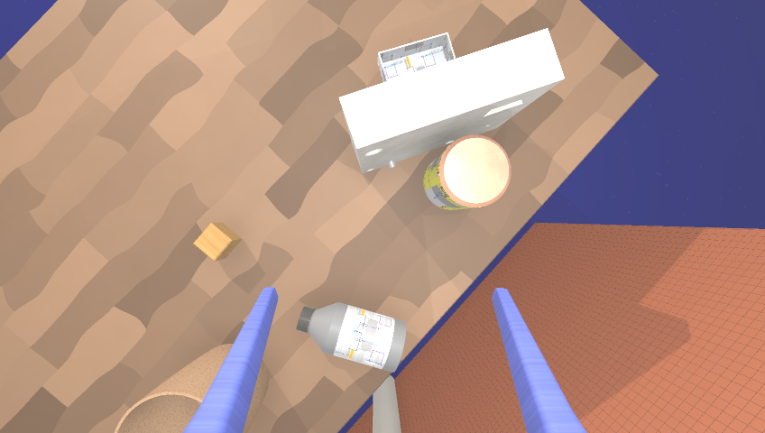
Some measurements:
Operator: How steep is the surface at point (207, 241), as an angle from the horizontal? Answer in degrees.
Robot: 0
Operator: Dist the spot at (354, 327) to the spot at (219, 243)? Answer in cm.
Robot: 19.2
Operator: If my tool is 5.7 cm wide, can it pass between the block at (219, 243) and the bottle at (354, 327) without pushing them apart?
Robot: yes
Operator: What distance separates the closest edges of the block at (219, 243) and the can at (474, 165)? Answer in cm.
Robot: 24.8
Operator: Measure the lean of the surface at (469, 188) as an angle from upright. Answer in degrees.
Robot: 90
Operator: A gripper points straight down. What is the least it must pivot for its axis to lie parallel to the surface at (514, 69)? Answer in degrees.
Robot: 90
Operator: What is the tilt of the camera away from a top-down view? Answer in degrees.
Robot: 2
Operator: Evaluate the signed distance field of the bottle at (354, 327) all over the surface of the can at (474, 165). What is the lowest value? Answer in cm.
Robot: 15.2
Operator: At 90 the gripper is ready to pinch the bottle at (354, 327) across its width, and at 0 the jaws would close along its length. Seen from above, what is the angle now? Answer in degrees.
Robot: 17
